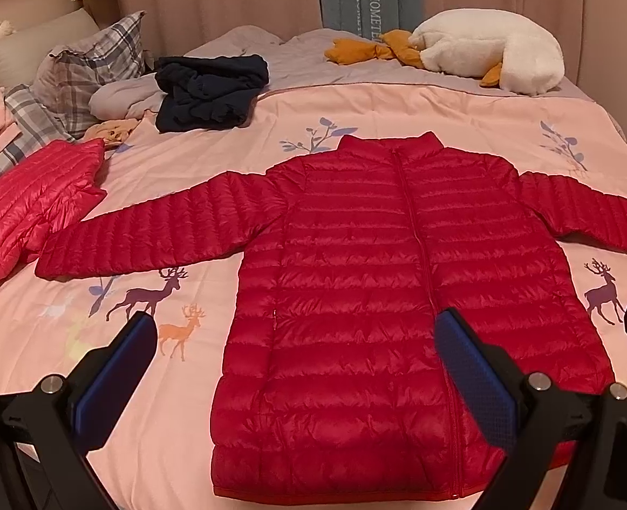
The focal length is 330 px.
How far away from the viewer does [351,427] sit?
0.802 ft

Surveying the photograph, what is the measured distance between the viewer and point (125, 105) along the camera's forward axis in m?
0.80

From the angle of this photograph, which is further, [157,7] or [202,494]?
[157,7]

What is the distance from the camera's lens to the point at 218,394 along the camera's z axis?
281 mm

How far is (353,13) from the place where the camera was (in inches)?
45.48

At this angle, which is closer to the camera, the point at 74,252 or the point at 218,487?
the point at 218,487

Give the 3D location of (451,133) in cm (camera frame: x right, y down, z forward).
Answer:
(30.7, -25.9, 65.2)

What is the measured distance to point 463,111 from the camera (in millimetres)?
696

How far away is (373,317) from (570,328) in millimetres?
230

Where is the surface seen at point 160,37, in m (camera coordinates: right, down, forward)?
(-0.748, -1.047, 1.246)

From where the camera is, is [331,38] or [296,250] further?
[331,38]

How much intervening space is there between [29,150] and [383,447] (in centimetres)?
95.6

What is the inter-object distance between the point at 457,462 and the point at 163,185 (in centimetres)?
63.4

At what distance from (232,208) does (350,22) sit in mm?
1219

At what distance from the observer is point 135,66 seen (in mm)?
1053

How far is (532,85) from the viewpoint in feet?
2.20

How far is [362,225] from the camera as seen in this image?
1.403 feet
